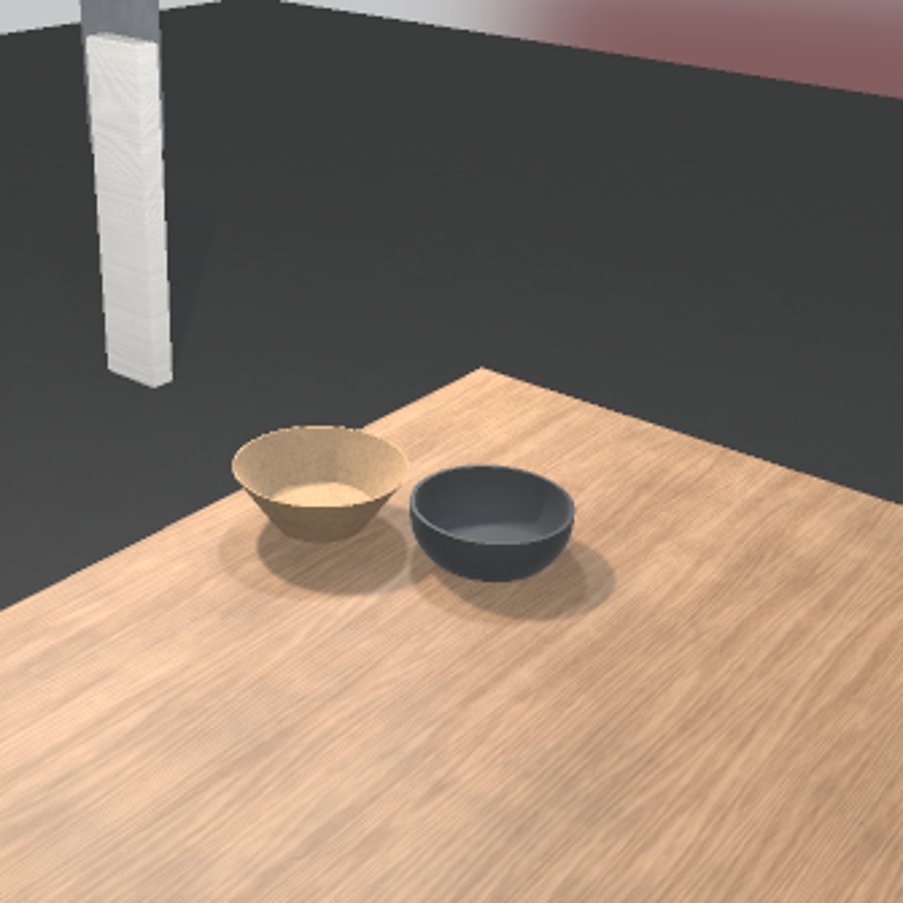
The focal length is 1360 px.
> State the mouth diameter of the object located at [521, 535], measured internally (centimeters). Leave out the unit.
8.5
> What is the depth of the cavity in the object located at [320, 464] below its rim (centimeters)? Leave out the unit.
2.8
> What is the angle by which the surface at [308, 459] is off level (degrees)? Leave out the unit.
56
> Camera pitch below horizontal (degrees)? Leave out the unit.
27
